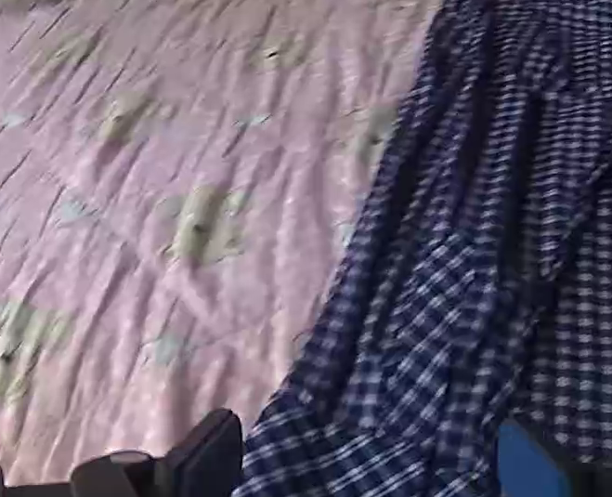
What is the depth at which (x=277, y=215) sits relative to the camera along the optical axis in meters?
0.405

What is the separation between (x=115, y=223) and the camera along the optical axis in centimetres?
40.0

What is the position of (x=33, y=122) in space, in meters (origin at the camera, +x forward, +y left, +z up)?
(0.466, 0.197, 0.091)

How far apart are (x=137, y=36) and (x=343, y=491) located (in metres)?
0.403

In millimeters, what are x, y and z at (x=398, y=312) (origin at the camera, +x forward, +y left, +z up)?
(347, -47, -32)

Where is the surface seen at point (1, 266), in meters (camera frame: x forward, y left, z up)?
(0.379, 0.180, -0.009)

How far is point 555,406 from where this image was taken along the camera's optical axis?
12.31 inches

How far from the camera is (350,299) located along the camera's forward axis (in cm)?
34.9

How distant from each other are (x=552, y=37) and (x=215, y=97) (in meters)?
0.264

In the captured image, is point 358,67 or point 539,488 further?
point 358,67

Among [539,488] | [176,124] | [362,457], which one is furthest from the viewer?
[176,124]

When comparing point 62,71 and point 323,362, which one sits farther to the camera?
point 62,71

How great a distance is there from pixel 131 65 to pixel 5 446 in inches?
12.31

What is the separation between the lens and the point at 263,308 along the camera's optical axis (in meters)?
0.360

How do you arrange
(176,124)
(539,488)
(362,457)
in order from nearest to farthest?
(539,488) → (362,457) → (176,124)

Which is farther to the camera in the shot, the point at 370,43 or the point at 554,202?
the point at 370,43

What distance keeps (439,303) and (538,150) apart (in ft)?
0.500

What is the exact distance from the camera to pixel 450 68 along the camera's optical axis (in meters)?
0.487

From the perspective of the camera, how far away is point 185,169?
430 mm

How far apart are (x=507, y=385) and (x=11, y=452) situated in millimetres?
242

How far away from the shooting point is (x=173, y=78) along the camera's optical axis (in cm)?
49.8

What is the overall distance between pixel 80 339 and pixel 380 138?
0.747ft

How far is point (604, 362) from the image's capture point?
32.5 centimetres
